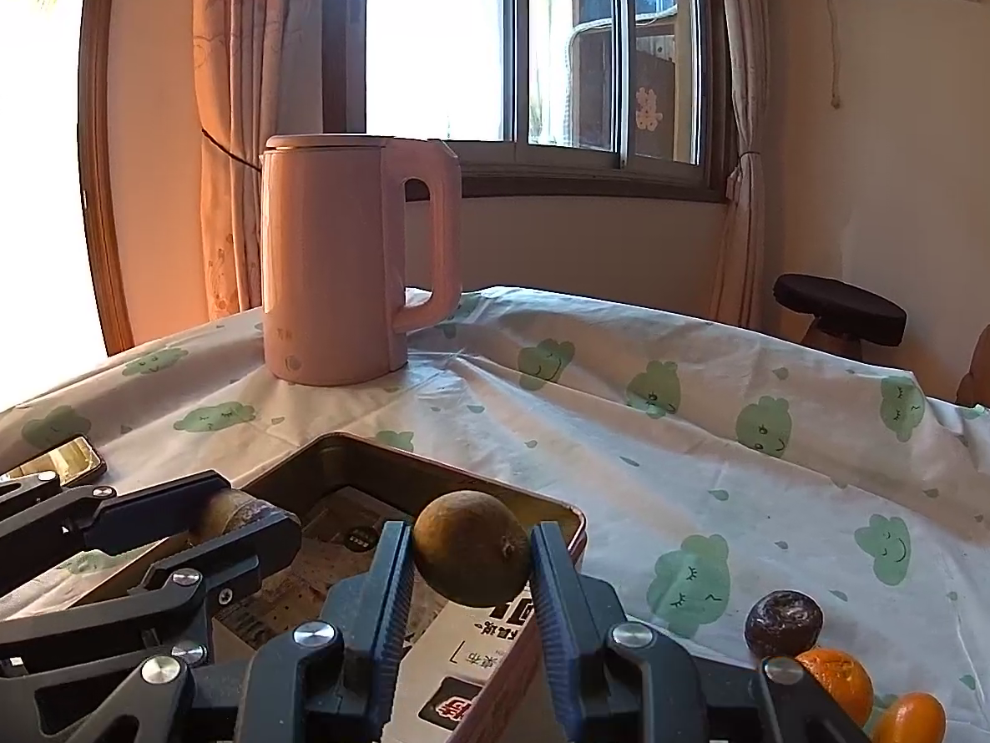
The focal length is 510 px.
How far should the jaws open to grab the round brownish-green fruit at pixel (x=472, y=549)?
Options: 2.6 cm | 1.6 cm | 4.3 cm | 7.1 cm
2.6 cm
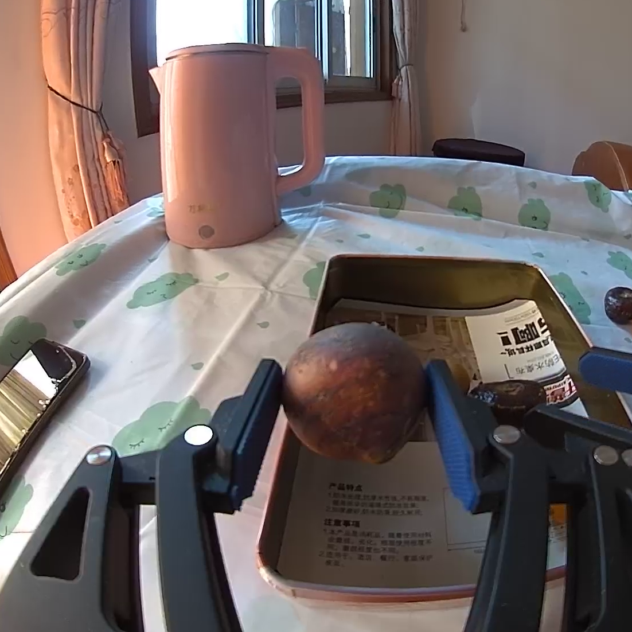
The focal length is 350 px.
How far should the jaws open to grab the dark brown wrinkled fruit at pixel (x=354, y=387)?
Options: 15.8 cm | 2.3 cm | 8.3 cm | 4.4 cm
4.4 cm
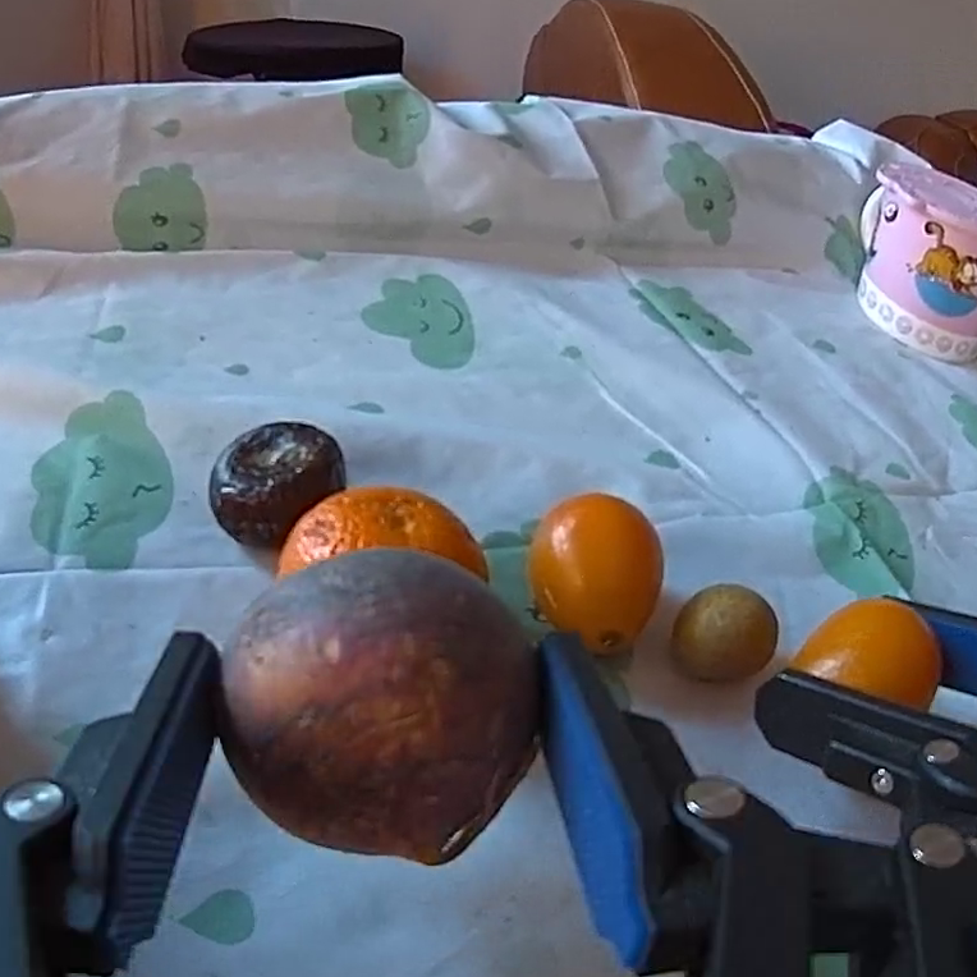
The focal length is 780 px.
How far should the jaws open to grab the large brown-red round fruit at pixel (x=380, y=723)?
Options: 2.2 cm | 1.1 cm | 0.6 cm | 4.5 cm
4.5 cm
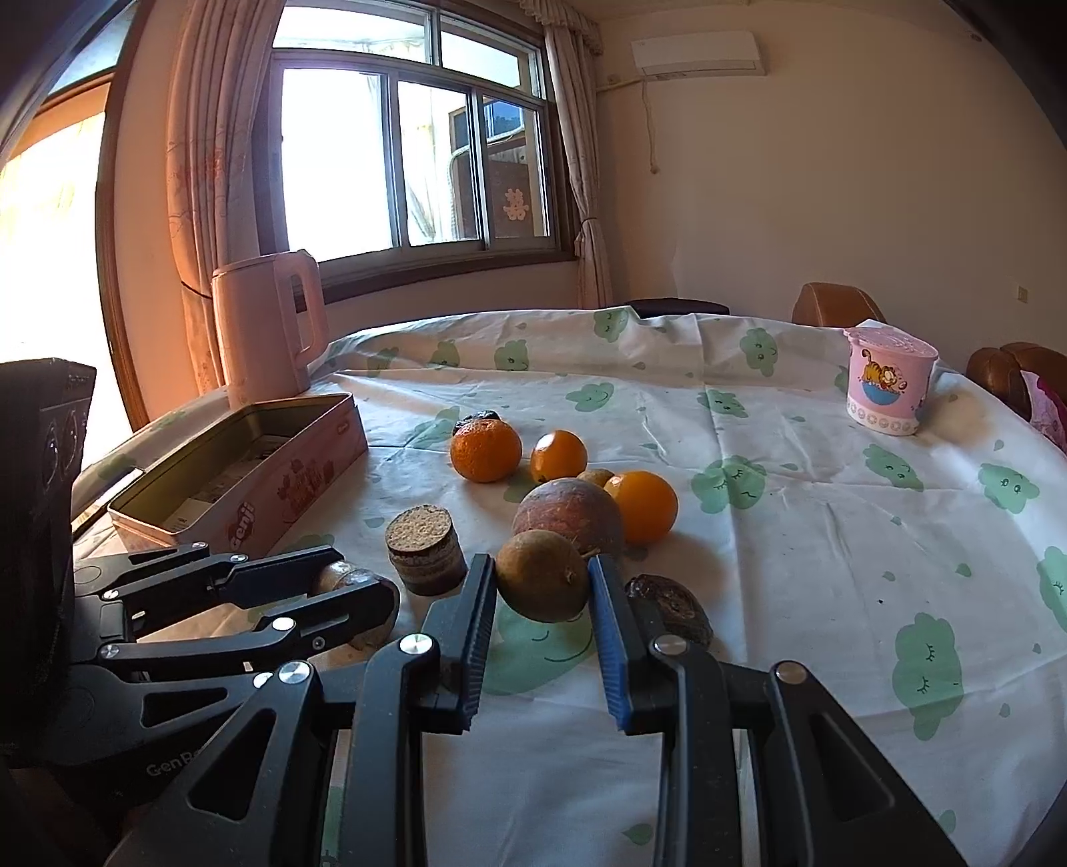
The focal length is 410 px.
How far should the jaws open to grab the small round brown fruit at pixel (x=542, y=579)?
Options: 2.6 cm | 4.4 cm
2.6 cm
